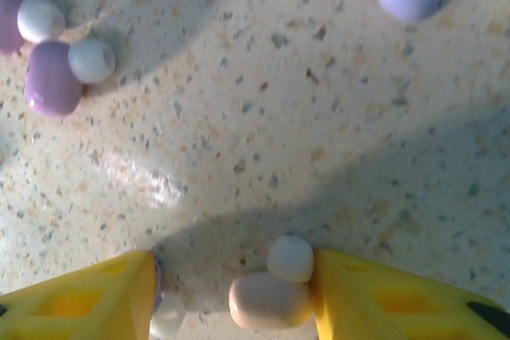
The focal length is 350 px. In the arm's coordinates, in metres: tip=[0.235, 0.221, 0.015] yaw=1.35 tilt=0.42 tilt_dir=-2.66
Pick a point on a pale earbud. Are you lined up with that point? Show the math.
Pale earbud: at (265, 302)
Where the gripper would land: (237, 257)
Gap right in the image ~ 0.009 m
Gap up in the image ~ -0.010 m
Image right, in the arm's axes = (cos(yaw), sin(yaw)) = (cos(1.35), sin(1.35)) = (0.219, 0.976)
Image up, in the arm's axes = (-sin(yaw), cos(yaw)) = (-0.976, 0.219)
Move = gap right * image right + gap up * image up = 0.009 * (0.219, 0.976) + (-0.010) * (-0.976, 0.219) = (0.012, 0.007) m
Target = tip + move = (0.235, 0.221) + (0.012, 0.007) = (0.247, 0.228) m
Distance to move = sqrt(0.012**2 + 0.007**2) = 0.014 m
Lined up (within 0.02 m)? 0.014 < 0.02, so yes
